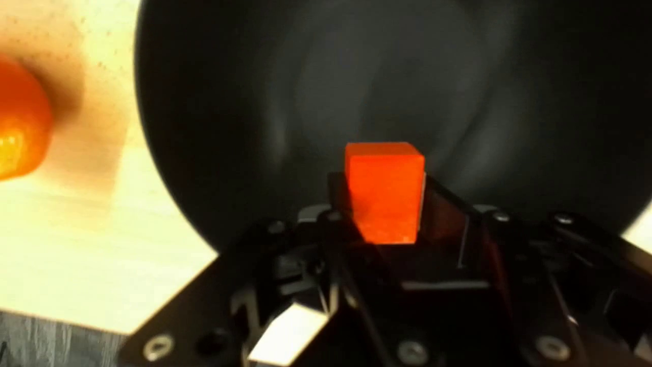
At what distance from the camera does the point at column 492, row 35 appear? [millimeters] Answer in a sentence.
The z-distance from the camera to the point at column 492, row 35 is 162 mm.
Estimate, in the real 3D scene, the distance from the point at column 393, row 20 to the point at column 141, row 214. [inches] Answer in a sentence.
The distance from the point at column 393, row 20 to the point at column 141, row 214 is 7.7 in.
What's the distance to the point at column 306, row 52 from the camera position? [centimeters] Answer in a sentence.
The distance between the lens and the point at column 306, row 52 is 18.0 cm.
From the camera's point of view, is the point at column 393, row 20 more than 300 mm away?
no
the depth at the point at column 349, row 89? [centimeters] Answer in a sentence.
The range from the camera to the point at column 349, row 89 is 18.3 cm.
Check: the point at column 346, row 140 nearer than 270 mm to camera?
yes
